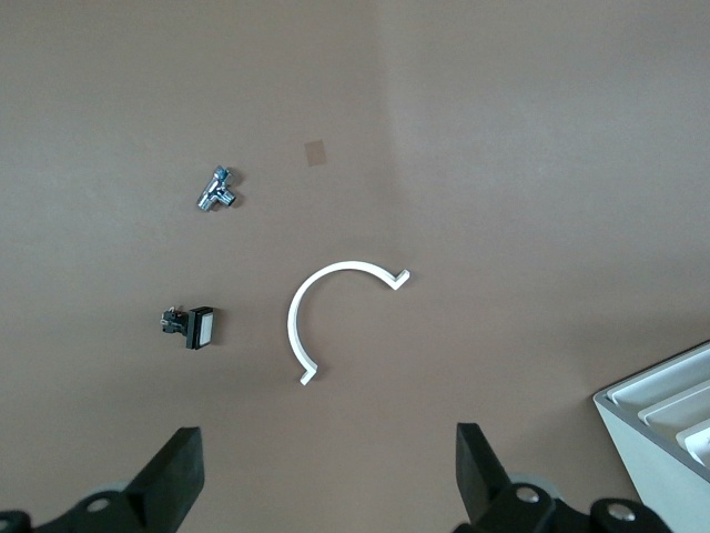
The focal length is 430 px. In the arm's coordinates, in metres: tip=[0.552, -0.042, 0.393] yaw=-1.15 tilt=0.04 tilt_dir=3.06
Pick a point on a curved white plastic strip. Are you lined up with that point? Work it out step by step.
Curved white plastic strip: pixel (348, 265)
Going straight down, the gripper lands at: (357, 280)
Error right in the picture ~ -0.011 m
Error up in the picture ~ 0.020 m
Picture right, in the arm's axes = (cos(yaw), sin(yaw)) = (cos(-1.15), sin(-1.15)) = (0.408, -0.913)
Picture up, in the arm's axes = (-sin(yaw), cos(yaw)) = (0.913, 0.408)
Move = error right * picture right + error up * picture up = -0.011 * (0.408, -0.913) + 0.020 * (0.913, 0.408) = (0.014, 0.018) m
New position = tip + move = (0.552, -0.042) + (0.014, 0.018) = (0.566, -0.024) m
Length of the move = sqrt(0.014**2 + 0.018**2) = 0.023 m
Lined up (within 0.02 m)? 0.023 >= 0.02, so no
